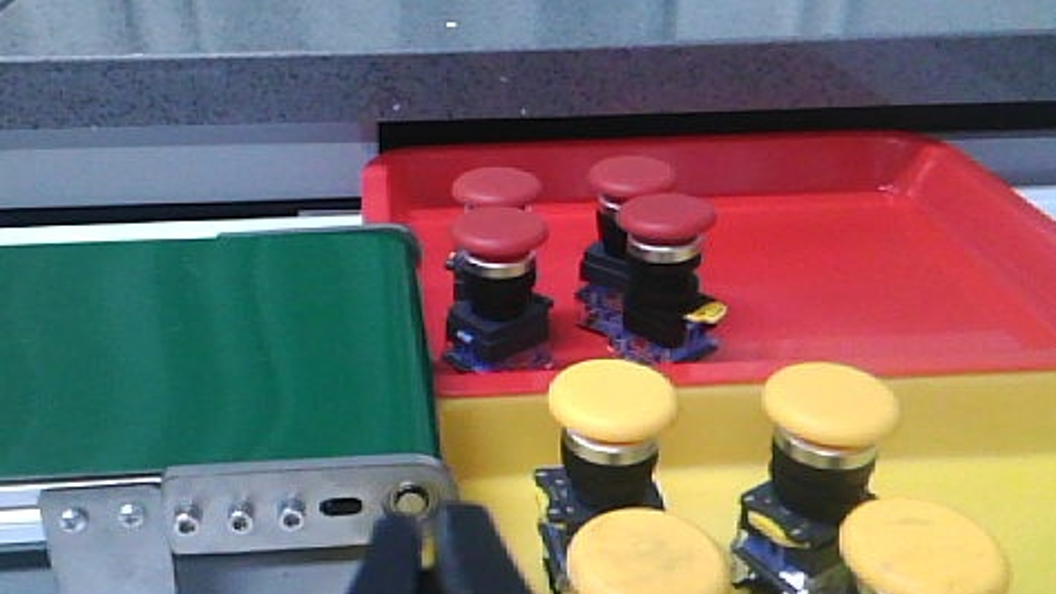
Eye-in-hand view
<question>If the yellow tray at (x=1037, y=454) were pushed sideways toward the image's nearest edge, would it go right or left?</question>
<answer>Right</answer>
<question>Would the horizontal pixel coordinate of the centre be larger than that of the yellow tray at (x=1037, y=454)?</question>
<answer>No</answer>
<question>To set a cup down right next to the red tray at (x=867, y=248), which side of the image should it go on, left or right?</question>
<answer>Right</answer>
